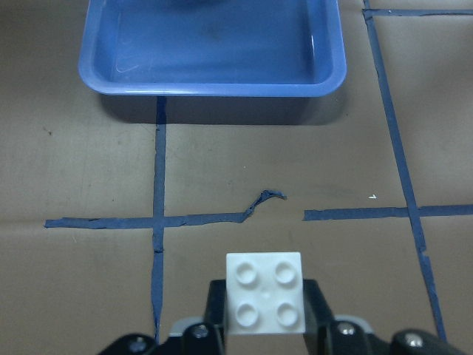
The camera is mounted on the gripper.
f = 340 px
Along the viewing direction, how far away is the large shallow blue plastic tray (cm)?
37.9cm.

Quick one: is the white block under 7cm wide? Return a boolean.
true

Could you work out the distance between the white block located at [264, 297] and the large shallow blue plastic tray located at [146, 47] (cm)?
roughly 32.7cm

